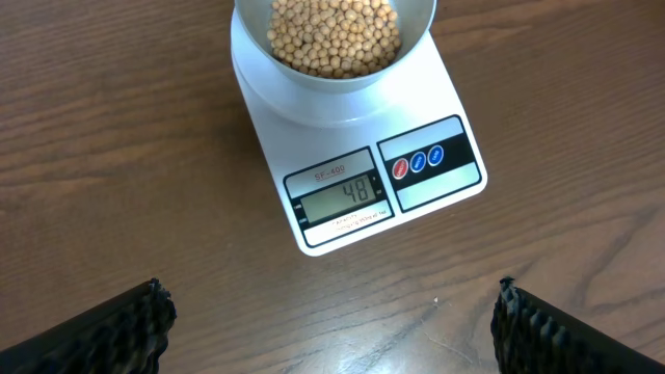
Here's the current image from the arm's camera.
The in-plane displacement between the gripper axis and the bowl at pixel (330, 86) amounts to 0.1 inches to the left and 1.5 inches up.
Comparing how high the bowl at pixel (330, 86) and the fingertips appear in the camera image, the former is higher.
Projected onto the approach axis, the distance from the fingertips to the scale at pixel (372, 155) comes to 6.6 inches.
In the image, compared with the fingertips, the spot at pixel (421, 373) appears lower.
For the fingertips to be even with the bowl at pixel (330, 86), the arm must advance 5.4 inches.
